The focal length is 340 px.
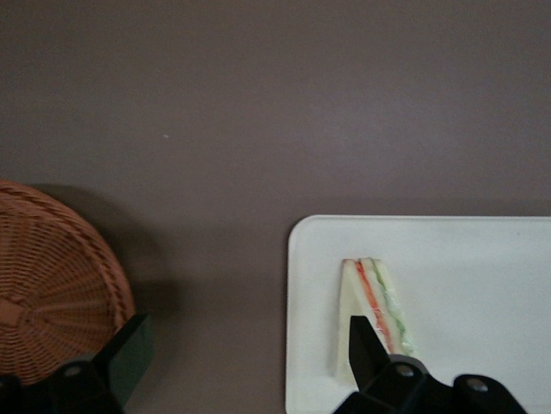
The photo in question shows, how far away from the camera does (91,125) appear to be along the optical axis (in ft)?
1.207

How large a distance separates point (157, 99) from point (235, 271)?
0.210m

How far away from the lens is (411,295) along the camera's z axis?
0.402 meters

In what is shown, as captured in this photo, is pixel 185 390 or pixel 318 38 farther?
pixel 185 390

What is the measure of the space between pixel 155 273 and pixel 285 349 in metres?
0.178

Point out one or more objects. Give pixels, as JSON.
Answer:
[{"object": "sandwich", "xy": [370, 316]}]

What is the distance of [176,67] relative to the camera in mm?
368

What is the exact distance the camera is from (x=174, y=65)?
368 mm

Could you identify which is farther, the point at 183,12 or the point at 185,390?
the point at 185,390

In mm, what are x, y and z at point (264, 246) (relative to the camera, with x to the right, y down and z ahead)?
(-13, 46, 390)

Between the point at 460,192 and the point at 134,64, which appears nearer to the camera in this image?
the point at 134,64

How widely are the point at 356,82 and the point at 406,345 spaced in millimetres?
288

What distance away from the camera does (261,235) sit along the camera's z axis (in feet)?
1.274

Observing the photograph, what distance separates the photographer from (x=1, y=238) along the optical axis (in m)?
0.358

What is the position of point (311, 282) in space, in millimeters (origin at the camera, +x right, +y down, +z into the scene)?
(43, 88, 392)

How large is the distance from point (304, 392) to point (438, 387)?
0.348m

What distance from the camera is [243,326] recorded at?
0.397m

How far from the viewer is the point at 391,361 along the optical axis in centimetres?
11.2
